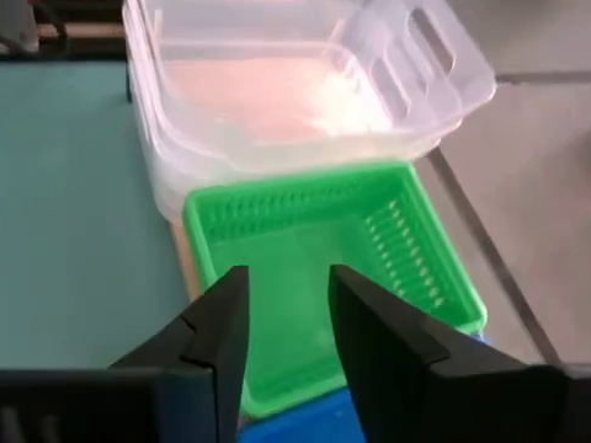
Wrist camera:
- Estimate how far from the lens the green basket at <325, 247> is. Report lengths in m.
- 0.30 metres
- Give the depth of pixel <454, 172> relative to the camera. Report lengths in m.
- 1.72 metres
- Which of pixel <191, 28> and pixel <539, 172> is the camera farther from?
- pixel <539, 172>
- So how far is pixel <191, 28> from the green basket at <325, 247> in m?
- 0.20 metres
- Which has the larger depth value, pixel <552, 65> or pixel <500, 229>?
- pixel <552, 65>
